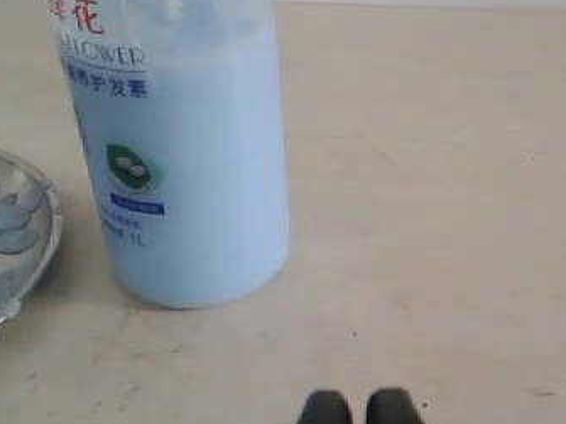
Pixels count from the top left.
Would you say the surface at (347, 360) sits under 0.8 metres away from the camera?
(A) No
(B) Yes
B
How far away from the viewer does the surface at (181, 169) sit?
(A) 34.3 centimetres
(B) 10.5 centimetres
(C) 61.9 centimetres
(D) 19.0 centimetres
A
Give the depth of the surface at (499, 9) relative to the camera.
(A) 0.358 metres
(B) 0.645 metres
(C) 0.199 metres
B
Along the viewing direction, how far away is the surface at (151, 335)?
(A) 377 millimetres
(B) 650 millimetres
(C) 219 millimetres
A
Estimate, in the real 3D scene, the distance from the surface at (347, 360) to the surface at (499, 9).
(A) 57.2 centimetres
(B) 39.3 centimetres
B
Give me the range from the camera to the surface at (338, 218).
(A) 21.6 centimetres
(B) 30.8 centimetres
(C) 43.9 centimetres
C
